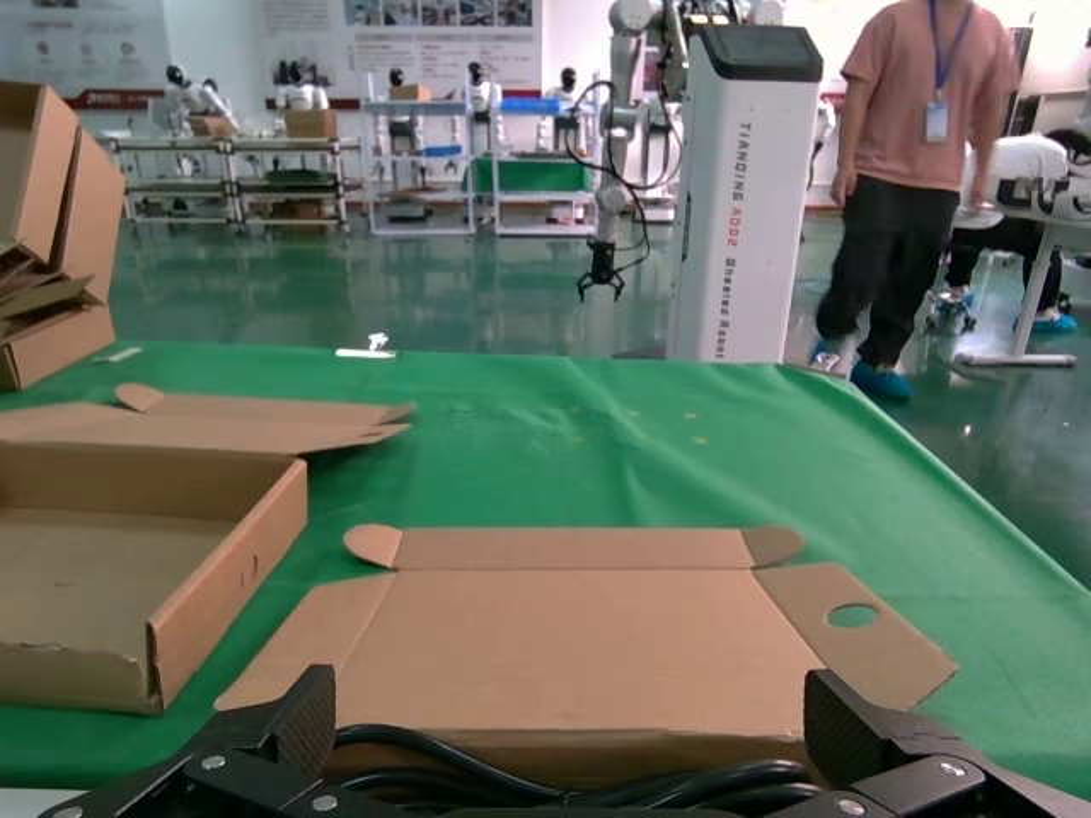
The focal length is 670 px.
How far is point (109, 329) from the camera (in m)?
0.864
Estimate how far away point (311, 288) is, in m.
4.294
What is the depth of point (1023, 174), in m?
2.579
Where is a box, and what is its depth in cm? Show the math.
Location: (585, 656)
Edges: (260, 656), (948, 658)
Span in pixels = sqrt((948 - 260)**2 + (658 - 656)**2) = 688 px
Physical span ~ 34.0 cm
Distance from the camera = focal length * physical span / span in pixels = 670 * 34.0 / 688 = 33.1 cm
